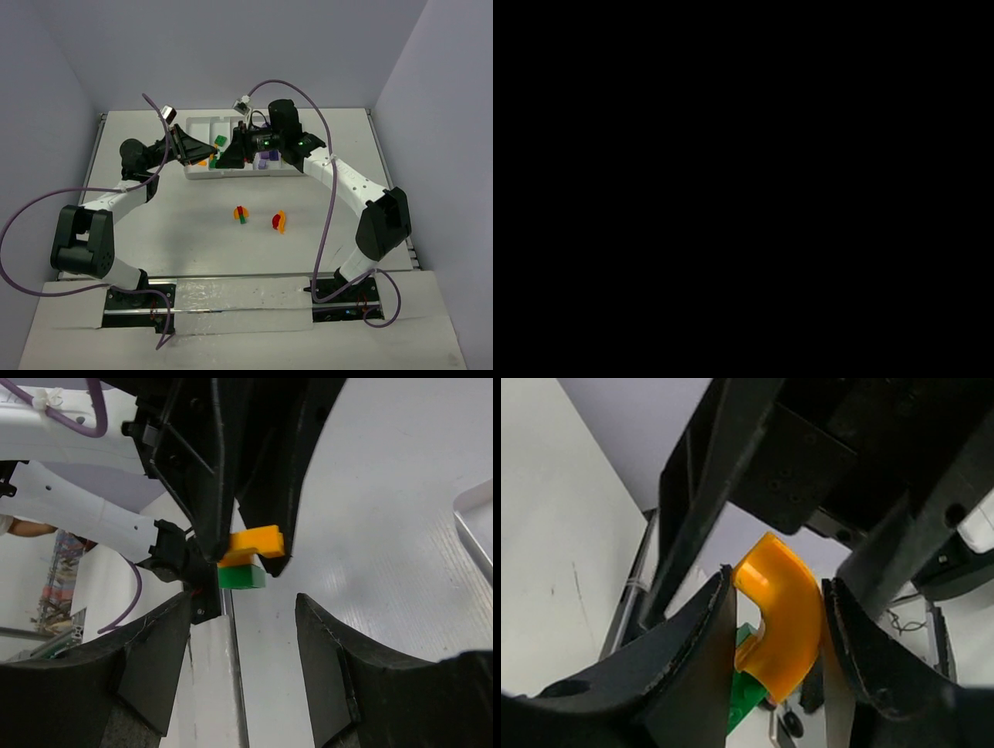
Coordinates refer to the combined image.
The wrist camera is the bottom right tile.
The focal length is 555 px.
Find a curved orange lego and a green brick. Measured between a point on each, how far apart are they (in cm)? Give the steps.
Curved orange lego: at (779, 625), depth ≈ 13.9 cm
Green brick: at (741, 696), depth ≈ 14.0 cm
Difference in the image plane ≈ 2.1 cm
Depth difference = 14.0 − 13.9 = 0.1 cm
Straight-line distance = √(difference in the image plane² + depth difference²) = √(2.1² + 0.1²) = 2.1 cm
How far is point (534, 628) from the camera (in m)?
0.511
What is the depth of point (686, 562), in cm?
16.4
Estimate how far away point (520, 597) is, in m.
0.509
